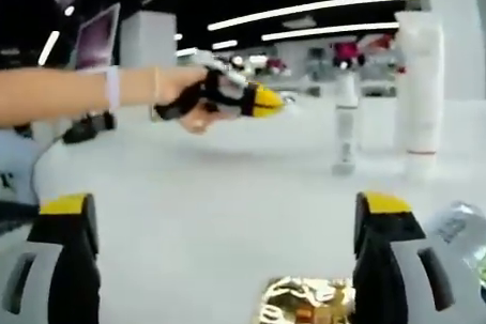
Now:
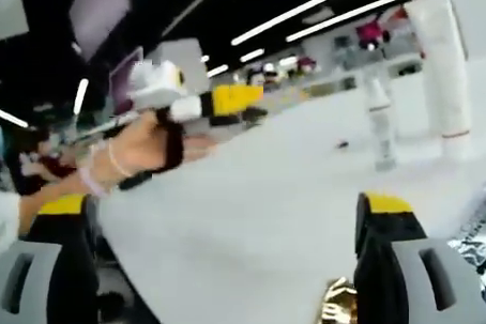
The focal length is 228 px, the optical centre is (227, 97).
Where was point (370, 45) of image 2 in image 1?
[344, 63]
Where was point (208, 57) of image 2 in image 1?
[181, 36]
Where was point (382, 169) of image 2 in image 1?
[339, 173]
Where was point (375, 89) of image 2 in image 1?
[346, 87]
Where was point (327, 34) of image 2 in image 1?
[303, 42]
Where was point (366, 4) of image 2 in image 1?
[350, 24]
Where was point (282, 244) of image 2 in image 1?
[222, 228]
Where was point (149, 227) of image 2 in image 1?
[84, 185]
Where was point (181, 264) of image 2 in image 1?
[109, 231]
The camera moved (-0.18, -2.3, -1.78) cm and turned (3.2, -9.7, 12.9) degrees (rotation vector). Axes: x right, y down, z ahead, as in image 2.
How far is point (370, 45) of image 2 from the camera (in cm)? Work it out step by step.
Same point in image 1: (344, 63)
Lens distortion: too large to triangulate
Depth ~ 401.6 cm
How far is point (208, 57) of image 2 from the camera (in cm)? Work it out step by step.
Same point in image 1: (181, 36)
Lens distortion: small
With the camera's turn undone = (181, 36) rotated by (-3.2, 9.7, -12.9) degrees = (210, 58)
Parallax in x = 210 - 208 = 2 px, too small to triangulate
Depth ~ 583.2 cm
